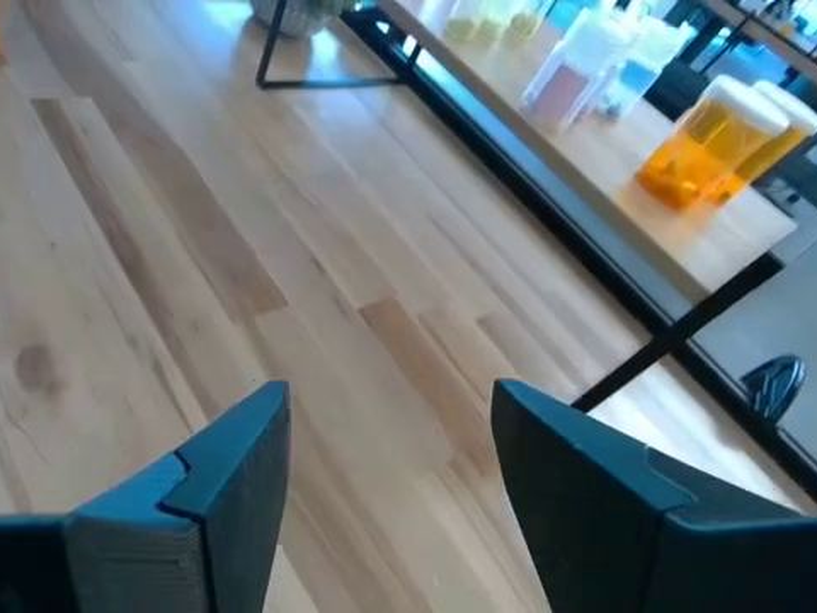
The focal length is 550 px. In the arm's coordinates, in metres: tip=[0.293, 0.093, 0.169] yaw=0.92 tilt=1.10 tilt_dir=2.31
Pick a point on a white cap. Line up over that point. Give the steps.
White cap: at (804, 118)
Spot straight below the gripper: (230, 607)
Gap right in the image ≈ 0.269 m
Gap up in the image ≈ 0.240 m
Image right, in the arm's axes = (cos(yaw), sin(yaw)) = (cos(0.92), sin(0.92)) = (0.606, 0.796)
Image up, in the arm's axes = (-sin(yaw), cos(yaw)) = (-0.796, 0.606)
Move = gap right * image right + gap up * image up = 0.269 * (0.606, 0.796) + 0.240 * (-0.796, 0.606) = (-0.028, 0.360) m
Goal = tip + move = (0.293, 0.093) + (-0.028, 0.360) = (0.265, 0.453) m
Distance to move = sqrt((-0.028)^2 + 0.360^2) = 0.361 m
Lined up to begin with (within 0.02 m)? 0.361 >= 0.02, so no
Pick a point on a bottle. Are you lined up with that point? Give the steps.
Bottle: at (732, 121)
Spot straight below the gripper: (230, 607)
Gap right in the image ≈ 0.217 m
Gap up in the image ≈ 0.225 m
Image right, in the arm's axes = (cos(yaw), sin(yaw)) = (cos(0.92), sin(0.92)) = (0.606, 0.796)
Image up, in the arm's axes = (-sin(yaw), cos(yaw)) = (-0.796, 0.606)
Move = gap right * image right + gap up * image up = 0.217 * (0.606, 0.796) + 0.225 * (-0.796, 0.606) = (-0.048, 0.309) m
Goal = tip + move = (0.293, 0.093) + (-0.048, 0.309) = (0.245, 0.402) m
Distance to move = sqrt((-0.048)^2 + 0.309^2) = 0.313 m
Lined up (within 0.02 m)? 0.313 >= 0.02, so no
